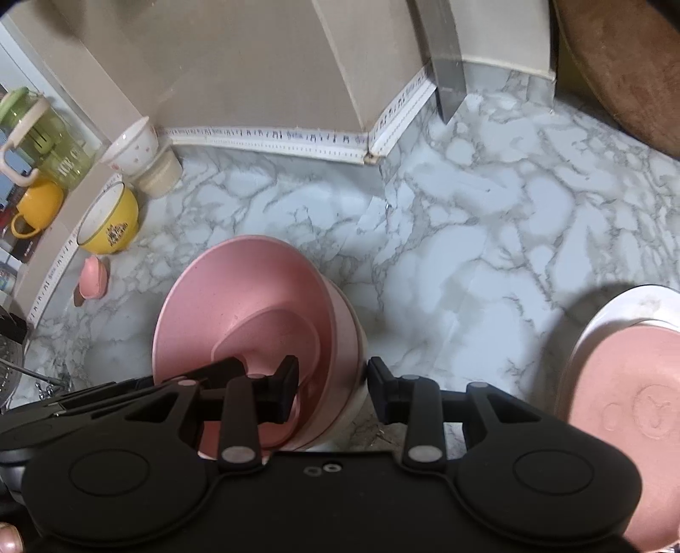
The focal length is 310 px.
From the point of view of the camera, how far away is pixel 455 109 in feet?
1.12

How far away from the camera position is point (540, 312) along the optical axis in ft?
0.70

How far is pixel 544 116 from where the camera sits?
0.984 ft

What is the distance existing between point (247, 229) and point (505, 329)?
0.957 ft

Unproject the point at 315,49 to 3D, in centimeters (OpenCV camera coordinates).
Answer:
(-1.3, -18.3, 19.1)

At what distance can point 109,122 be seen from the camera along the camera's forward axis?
16.14 inches

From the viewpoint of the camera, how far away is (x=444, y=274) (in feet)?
0.84

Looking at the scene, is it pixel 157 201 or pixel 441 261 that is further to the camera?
pixel 157 201

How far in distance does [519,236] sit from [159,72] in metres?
0.47

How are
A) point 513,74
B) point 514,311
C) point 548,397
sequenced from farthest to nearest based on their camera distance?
point 513,74 → point 514,311 → point 548,397

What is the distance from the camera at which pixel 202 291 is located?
0.513 feet

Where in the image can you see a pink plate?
(629, 404)

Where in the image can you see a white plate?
(612,306)

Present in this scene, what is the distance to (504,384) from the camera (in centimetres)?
19.9

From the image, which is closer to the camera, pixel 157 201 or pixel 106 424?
pixel 106 424

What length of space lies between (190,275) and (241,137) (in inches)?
11.17

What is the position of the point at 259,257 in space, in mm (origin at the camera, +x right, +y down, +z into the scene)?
(-36, -15, 154)

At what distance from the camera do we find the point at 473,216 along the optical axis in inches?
10.65

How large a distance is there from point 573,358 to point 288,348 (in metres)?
0.18
